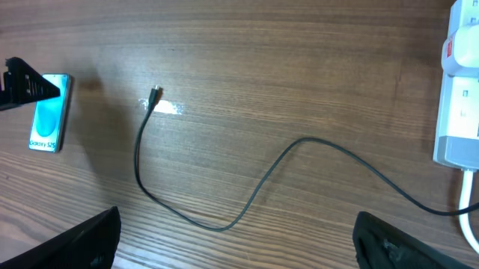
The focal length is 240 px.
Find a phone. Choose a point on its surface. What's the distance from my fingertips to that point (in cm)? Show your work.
Where the fingertips would meet: at (236, 222), depth ≈ 9.5 cm
Phone: at (50, 109), depth ≈ 43.9 cm
Forward = object depth - fingertip depth = 43.9 - 9.5 = 34.4 cm
Right of the fingertips ≈ -34.0 cm
Down from the fingertips ≈ -8.0 cm
Distance = sqrt(forward^2 + right^2 + down^2) = sqrt(34.4^2 + (-34.0)^2 + (-8.0)^2) = 49.0 cm
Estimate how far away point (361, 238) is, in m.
0.09
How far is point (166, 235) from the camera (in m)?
0.36
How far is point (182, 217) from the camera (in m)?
0.35
